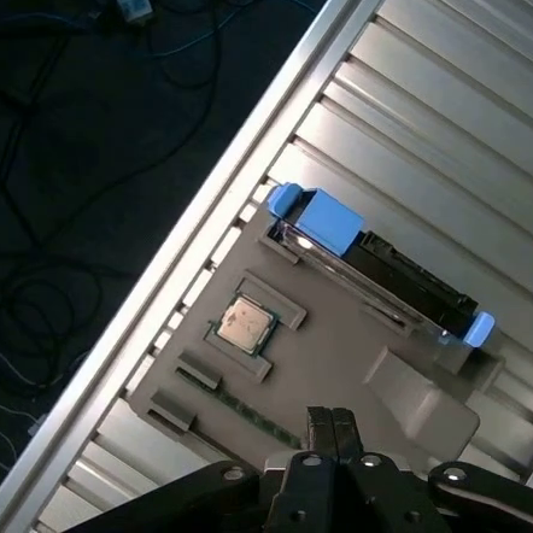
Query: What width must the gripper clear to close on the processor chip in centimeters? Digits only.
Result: 3.6
